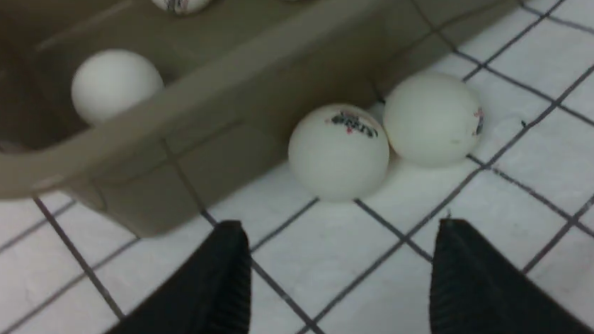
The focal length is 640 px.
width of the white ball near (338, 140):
1.7 inches
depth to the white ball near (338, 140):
10.4 inches
